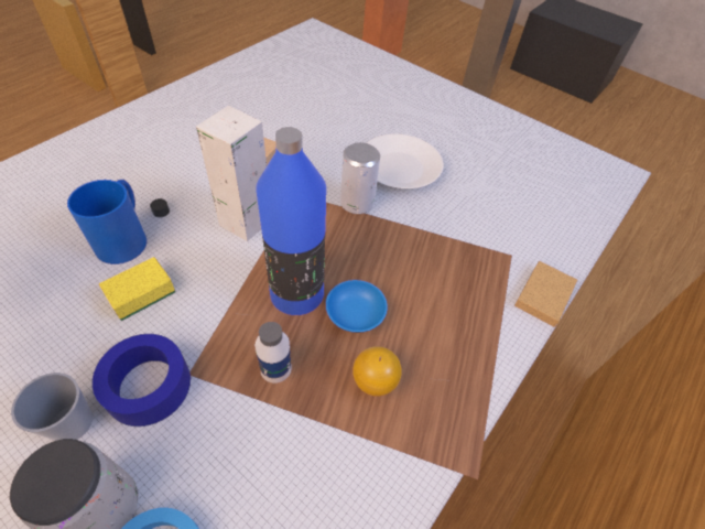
Tell me how far into the scene pixel <327, 479> sits, measured from the camera. Tell me briefly.
Answer: Pixel <327, 479> lies at roughly 23.2 inches from the camera.
At what distance from the camera does the sponge located at <138, 288> appear? Answer in a sentence.
Answer: The sponge located at <138, 288> is at a depth of 27.8 inches.
Give me the direct distance from the bottle located at <273, 353> to the box located at <234, 168>. Answer in a sentence.
Answer: The segment joining the bottle located at <273, 353> and the box located at <234, 168> has a length of 11.2 inches.
Camera-to-plate located at <407, 161> range? Answer in a sentence.
Answer: The camera is separated from the plate located at <407, 161> by 38.8 inches.
If you measured from the camera, would the box located at <234, 168> or the bottle located at <273, 353> be closer? Answer in a sentence.
Answer: Of the box located at <234, 168> and the bottle located at <273, 353>, the shallower in depth is the bottle.
How far is pixel <12, 525> from where the picture was taken? Tell me briefly.
Answer: Pixel <12, 525> sits 21.2 inches from the camera.
What is the depth value of pixel <574, 323>? Tell me briefly.
Answer: The camera is separated from pixel <574, 323> by 66.8 inches.
